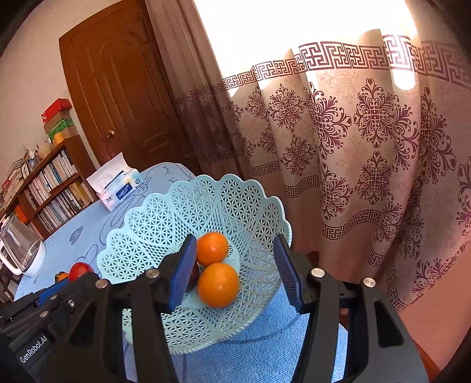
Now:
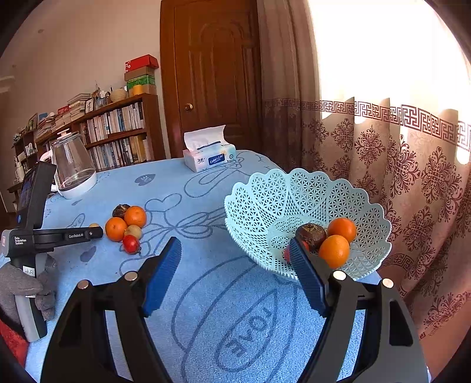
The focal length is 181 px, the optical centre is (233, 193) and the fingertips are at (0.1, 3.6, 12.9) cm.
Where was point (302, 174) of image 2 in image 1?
[182, 187]
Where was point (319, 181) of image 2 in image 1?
[204, 187]
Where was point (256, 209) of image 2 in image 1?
[142, 248]
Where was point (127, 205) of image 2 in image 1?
[61, 272]
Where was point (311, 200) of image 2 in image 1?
[202, 212]
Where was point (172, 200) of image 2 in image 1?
[92, 253]
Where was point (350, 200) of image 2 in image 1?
[244, 198]
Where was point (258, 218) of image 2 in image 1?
[146, 257]
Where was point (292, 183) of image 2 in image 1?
[175, 201]
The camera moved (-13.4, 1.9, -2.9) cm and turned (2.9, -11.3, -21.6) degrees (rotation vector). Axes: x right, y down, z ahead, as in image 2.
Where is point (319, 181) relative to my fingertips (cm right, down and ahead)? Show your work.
In image 1: (204, 187)
Lens distortion: too large to triangulate
Estimated depth ≈ 28.1 cm
Right of the camera ≈ 14.6 cm
Down from the camera ≈ -1.9 cm
From the fingertips = (right, down, depth) - fingertips = (14.6, -1.9, 28.1) - (0.1, 3.6, 12.9) = (14.5, -5.5, 15.2) cm
Between the fingers? no
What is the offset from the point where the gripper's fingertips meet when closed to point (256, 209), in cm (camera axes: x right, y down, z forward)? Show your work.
In image 1: (142, 248)
Lens distortion: too large to triangulate
Estimated depth ≈ 26.1 cm
Right of the camera = (x - centre x) × depth / focal length = (256 - 233) × 26.1 / 181 = 3.3 cm
Down from the camera = (y - centre y) × depth / focal length = (209 - 193) × 26.1 / 181 = 2.3 cm
From the fingertips = (right, down, depth) - fingertips = (3.3, 2.3, 26.1) - (0.1, 3.6, 12.9) = (3.2, -1.3, 13.2) cm
Between the fingers? no
